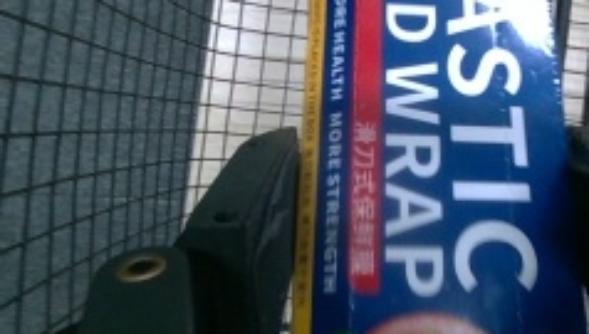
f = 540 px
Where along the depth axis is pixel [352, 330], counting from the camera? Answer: Approx. 7.1cm
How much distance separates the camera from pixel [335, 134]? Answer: Approx. 7.8cm
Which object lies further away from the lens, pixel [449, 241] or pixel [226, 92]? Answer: Pixel [226, 92]
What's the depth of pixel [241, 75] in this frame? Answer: Approx. 31.0cm
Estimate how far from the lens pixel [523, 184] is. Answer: Approx. 7.5cm
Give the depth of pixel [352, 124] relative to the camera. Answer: Approx. 7.8cm
